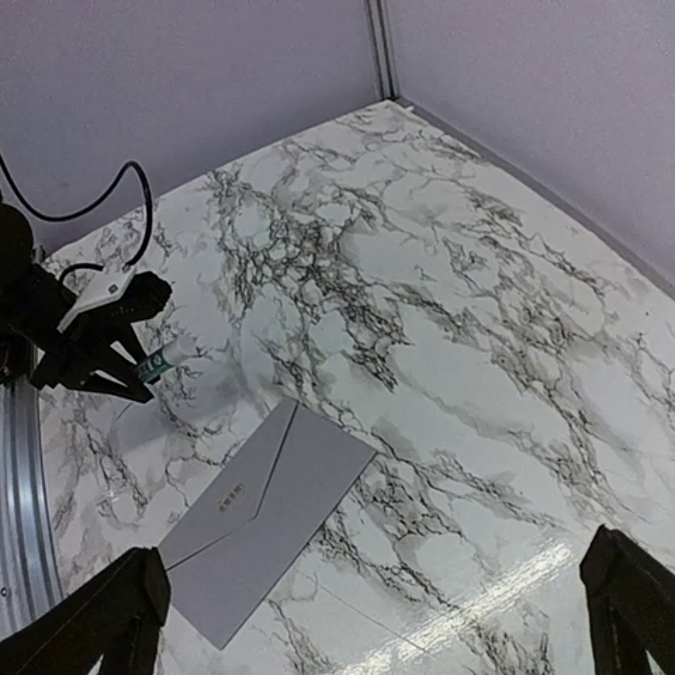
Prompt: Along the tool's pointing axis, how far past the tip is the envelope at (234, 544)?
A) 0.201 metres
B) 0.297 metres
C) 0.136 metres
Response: A) 0.201 metres

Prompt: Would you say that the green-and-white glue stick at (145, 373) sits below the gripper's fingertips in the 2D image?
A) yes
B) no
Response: B) no

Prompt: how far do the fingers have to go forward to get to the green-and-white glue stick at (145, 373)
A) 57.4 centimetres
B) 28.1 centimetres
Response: B) 28.1 centimetres

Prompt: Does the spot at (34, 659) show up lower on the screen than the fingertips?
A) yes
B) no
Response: A) yes

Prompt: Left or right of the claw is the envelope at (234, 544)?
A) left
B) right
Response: A) left

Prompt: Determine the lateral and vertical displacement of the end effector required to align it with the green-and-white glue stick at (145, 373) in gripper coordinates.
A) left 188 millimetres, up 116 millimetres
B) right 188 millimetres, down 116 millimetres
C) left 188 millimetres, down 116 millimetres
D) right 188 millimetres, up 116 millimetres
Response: C) left 188 millimetres, down 116 millimetres

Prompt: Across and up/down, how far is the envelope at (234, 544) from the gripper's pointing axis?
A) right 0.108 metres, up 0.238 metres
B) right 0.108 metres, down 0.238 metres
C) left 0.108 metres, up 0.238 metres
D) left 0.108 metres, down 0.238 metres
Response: D) left 0.108 metres, down 0.238 metres

